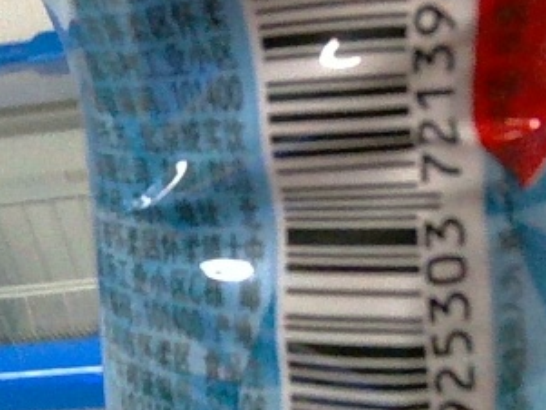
Prompt: I'd like the distance from the camera to the point at (360, 294). Give it in centimeters. A rough figure will do.
Response: 6 centimetres

Prompt: What is the depth value of the point at (541, 220)? Give it in centimeters. A rough figure will do.
Response: 6 centimetres

Prompt: Give the depth of the point at (454, 356) relative to the camera. Give it in centimeters. A rough figure will do.
Response: 6 centimetres

Prompt: What's the distance from my viewpoint to the point at (347, 405)? Give it in centimeters. A rough figure will do.
Response: 6 centimetres

Prompt: From where this photo was taken, how far away is the point at (456, 19)? Give it in centimeters. A rough figure will do.
Response: 6 centimetres

